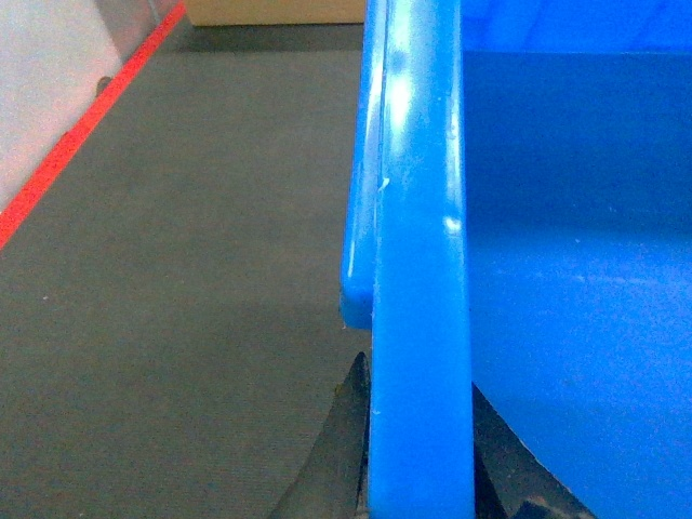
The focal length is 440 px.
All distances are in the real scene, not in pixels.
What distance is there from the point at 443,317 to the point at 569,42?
237 millimetres

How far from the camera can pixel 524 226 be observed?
255 mm

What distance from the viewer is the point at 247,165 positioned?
598mm

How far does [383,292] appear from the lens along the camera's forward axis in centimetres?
6.9

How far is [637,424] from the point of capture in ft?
0.678

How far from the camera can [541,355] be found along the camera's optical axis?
0.722 ft

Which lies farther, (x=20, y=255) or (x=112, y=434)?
(x=20, y=255)

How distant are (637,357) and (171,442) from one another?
331mm

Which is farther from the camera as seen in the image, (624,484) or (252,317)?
(252,317)

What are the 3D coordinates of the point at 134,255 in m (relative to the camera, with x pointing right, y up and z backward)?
(-0.251, 0.016, -0.494)

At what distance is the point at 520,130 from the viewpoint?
0.247 meters

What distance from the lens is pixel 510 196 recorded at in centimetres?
25.8

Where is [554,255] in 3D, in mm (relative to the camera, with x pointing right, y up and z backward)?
(110, 8, -243)

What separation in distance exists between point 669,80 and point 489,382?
0.640ft

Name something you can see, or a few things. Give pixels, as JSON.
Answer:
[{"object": "tan panel", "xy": [282, 12]}]

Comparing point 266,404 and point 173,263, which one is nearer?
point 266,404

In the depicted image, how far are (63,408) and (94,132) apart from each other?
1.609 ft

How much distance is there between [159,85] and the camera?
77.2 centimetres
